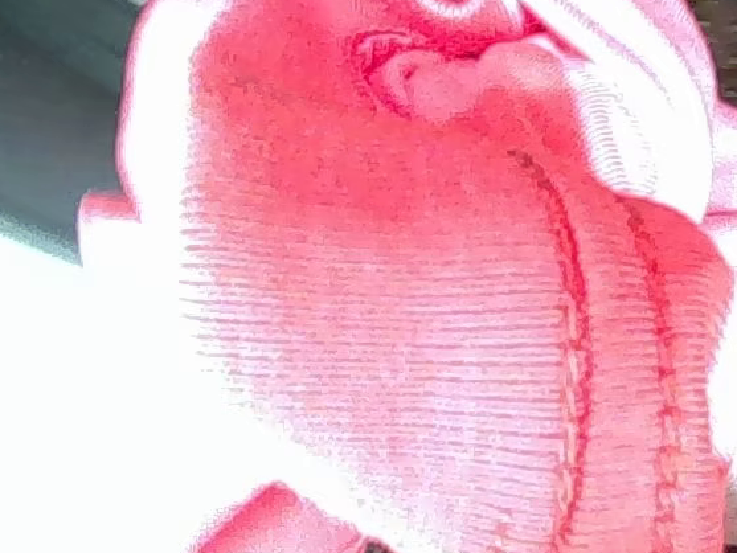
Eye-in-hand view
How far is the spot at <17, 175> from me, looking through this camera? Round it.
11 inches
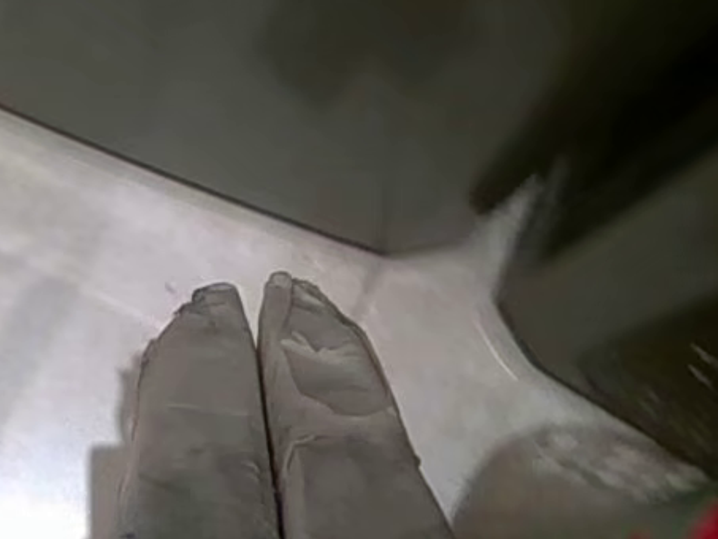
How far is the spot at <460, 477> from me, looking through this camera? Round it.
26 inches
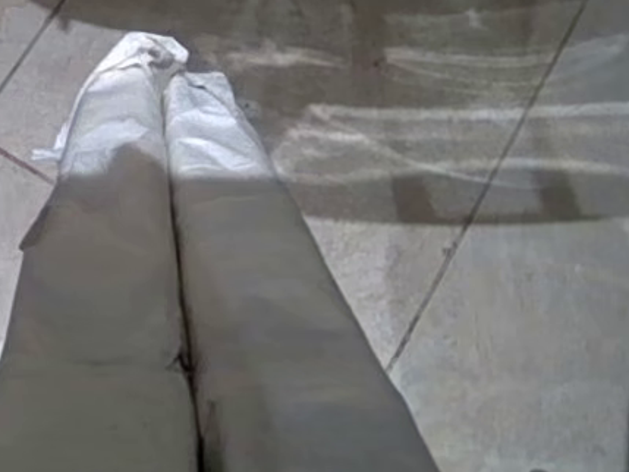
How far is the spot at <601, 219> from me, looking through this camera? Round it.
30 inches
